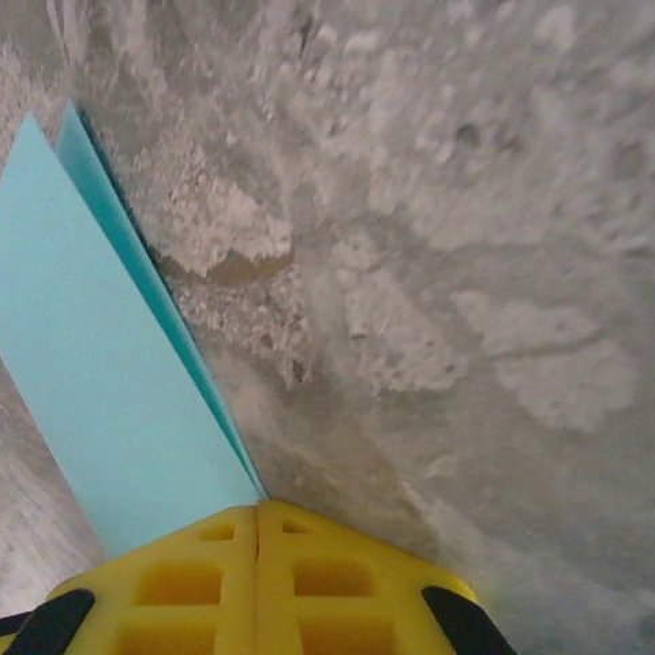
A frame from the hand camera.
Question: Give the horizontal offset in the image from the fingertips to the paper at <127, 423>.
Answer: Left by 3.0 centimetres

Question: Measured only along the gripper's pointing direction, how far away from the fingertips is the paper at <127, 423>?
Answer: 3.5 centimetres

